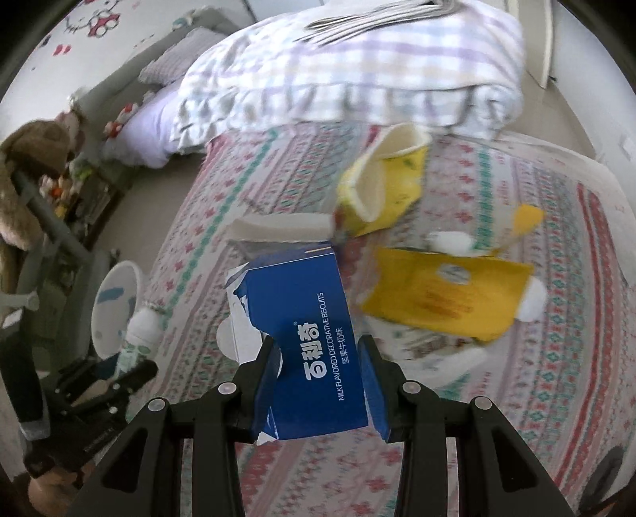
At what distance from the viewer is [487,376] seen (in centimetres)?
15.0

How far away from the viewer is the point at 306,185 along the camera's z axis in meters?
0.276

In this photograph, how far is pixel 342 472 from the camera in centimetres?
15.1

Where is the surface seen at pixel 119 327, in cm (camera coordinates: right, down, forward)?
(-42.7, 10.2, 38.4)

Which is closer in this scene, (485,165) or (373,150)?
(373,150)

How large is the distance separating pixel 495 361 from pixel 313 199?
0.243m

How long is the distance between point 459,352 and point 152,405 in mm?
187

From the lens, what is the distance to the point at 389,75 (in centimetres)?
19.2

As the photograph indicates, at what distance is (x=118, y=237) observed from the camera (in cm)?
99.3

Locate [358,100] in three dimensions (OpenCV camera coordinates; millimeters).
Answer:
(45, -211, 230)

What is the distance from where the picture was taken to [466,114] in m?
0.199

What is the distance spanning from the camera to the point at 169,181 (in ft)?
3.319

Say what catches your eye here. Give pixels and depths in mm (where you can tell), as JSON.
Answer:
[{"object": "plush bear", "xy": [28, 159]}, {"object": "checked quilt", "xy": [358, 68]}, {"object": "yellow cup-like carton", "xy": [382, 183], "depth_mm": 199}, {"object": "blue biscuit box", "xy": [310, 338], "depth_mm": 117}]

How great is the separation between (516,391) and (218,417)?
0.210 m

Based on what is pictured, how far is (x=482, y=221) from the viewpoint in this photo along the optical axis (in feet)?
0.655

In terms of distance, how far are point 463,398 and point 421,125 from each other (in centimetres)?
29.3

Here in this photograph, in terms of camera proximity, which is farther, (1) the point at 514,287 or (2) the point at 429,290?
(2) the point at 429,290

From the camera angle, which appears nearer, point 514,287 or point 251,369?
point 251,369
